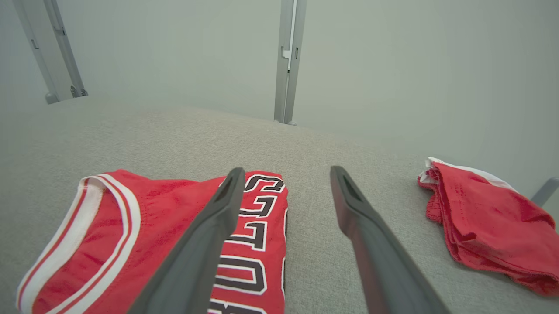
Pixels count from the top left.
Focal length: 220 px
1. Depth reading at the surface at x=332, y=162?
37 cm.
2. Which one's further back, the surface at x=374, y=270 or the surface at x=215, y=44?
The surface at x=215, y=44.
3. What distance separates the surface at x=332, y=232 from the camera?
25 cm.
4. Please report the distance between the lens and the surface at x=97, y=218.
22 cm.
